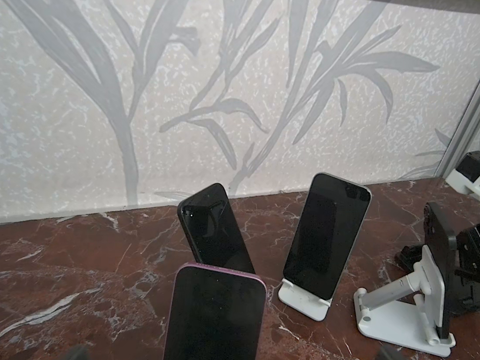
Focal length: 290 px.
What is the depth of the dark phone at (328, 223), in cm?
35.8
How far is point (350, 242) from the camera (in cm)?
35.7
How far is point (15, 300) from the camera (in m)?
0.37
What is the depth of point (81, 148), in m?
0.49
